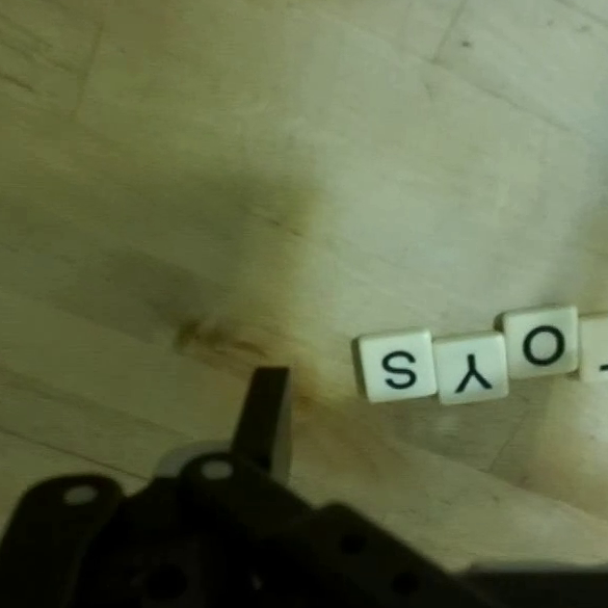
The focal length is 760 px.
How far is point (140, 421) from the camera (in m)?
0.210
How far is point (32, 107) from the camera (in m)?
0.173
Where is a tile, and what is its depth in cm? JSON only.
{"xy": [470, 354], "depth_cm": 19.7}
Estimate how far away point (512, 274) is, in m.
0.192
